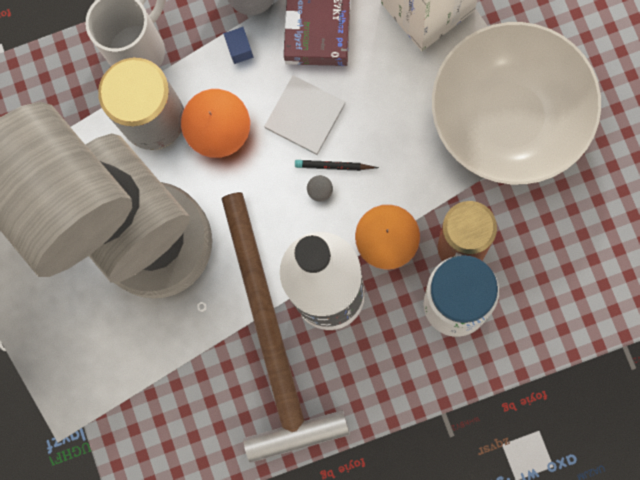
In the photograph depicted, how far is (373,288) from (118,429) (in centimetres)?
31.7

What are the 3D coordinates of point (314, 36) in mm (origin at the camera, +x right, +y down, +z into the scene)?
(-6, -226, 1292)

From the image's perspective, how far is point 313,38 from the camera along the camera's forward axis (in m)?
1.291

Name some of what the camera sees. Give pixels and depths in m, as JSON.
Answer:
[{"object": "hammer", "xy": [273, 351], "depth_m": 1.239}, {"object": "ball", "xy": [319, 188], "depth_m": 1.262}]

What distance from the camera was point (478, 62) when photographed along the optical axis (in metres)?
1.284

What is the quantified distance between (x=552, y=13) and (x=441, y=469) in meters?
0.897

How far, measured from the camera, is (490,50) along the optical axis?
1279 mm

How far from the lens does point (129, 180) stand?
1.048m

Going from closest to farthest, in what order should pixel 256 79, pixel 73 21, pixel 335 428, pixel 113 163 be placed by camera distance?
pixel 113 163 → pixel 335 428 → pixel 256 79 → pixel 73 21

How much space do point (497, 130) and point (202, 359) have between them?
1.350 ft

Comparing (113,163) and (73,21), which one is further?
(73,21)

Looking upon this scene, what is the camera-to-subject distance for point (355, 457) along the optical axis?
6.397 ft

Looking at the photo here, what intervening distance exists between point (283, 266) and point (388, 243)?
171 mm

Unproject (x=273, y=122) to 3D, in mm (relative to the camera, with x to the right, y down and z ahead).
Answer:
(-52, -131, 1298)

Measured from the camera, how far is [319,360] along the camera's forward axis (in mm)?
1261

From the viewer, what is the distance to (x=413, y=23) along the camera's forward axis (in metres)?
1.259

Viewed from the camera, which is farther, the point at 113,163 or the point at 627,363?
the point at 627,363

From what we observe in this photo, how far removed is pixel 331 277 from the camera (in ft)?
3.410
